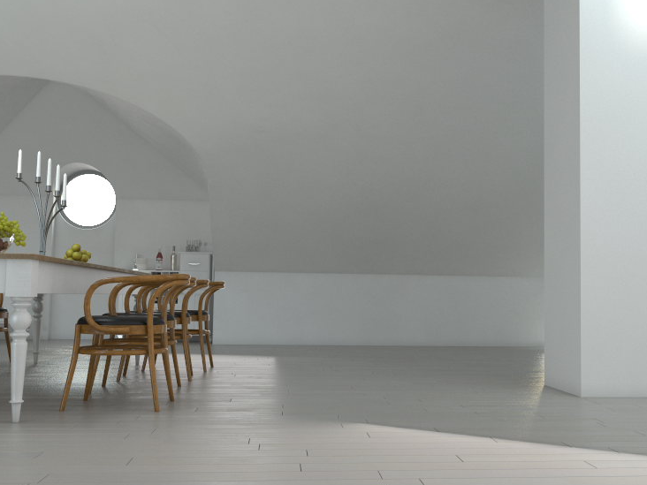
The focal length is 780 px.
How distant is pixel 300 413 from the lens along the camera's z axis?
4.16 meters

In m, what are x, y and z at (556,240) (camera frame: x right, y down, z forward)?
(1.64, -0.01, 5.43)

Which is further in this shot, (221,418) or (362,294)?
(362,294)

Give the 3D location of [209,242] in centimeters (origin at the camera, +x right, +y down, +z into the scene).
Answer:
(-153, 0, 1064)

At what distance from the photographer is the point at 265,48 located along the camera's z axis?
736cm

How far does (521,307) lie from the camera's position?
397 inches

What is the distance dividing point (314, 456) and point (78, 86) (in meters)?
5.70

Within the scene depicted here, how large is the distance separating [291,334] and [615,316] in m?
5.49

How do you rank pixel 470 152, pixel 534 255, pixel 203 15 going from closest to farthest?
1. pixel 203 15
2. pixel 470 152
3. pixel 534 255

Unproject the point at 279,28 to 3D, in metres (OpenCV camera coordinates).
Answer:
(-0.40, -1.95, 7.19)

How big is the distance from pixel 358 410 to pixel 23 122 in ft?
23.2

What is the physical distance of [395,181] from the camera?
8725 mm

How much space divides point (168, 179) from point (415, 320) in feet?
12.2

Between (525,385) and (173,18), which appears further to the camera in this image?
(173,18)

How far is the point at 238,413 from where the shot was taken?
4.12 m

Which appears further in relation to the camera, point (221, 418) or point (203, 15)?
point (203, 15)

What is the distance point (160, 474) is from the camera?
272cm

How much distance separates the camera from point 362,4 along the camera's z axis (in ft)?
23.0

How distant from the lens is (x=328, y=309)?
9.95m

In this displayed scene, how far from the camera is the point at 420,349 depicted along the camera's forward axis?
9.33m

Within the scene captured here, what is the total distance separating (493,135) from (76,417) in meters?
5.59

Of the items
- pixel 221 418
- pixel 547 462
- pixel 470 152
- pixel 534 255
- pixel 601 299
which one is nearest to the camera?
pixel 547 462

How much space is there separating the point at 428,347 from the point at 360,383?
13.9 ft
